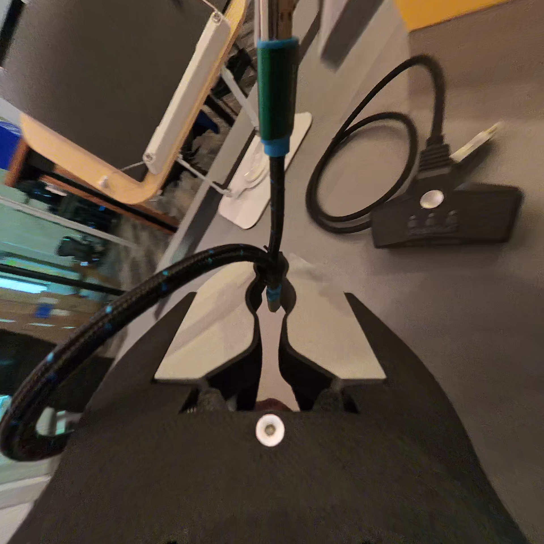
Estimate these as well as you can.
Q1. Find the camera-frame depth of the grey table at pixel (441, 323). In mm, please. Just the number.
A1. 180

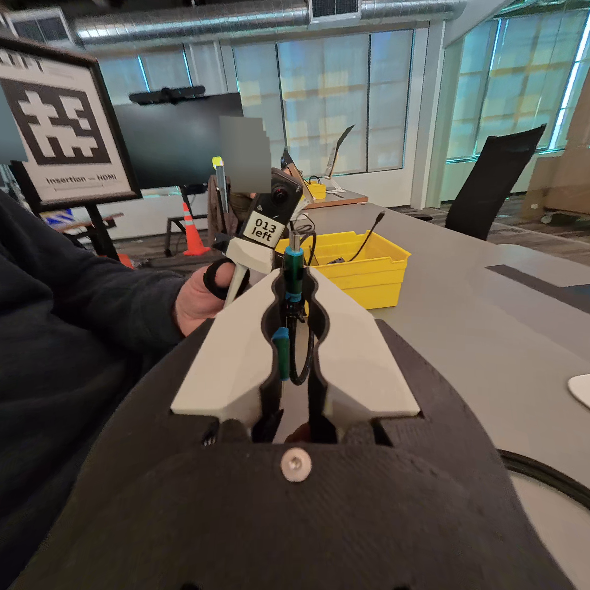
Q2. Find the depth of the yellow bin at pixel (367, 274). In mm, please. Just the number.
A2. 417

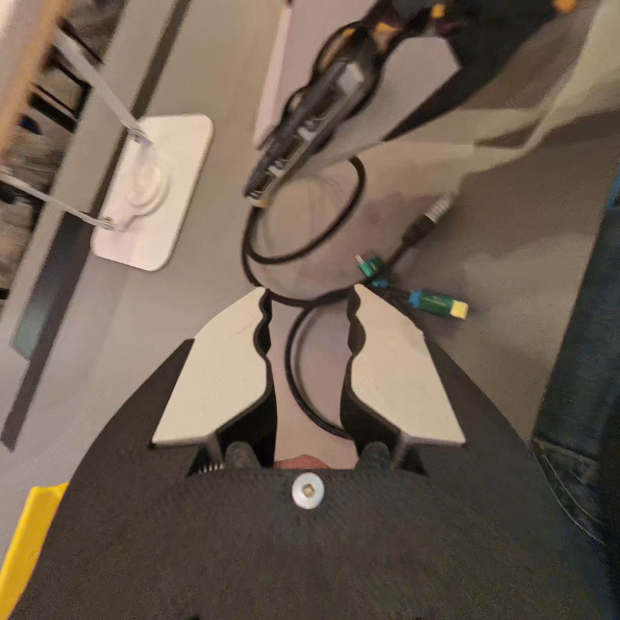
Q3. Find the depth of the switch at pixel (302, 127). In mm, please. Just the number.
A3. 127

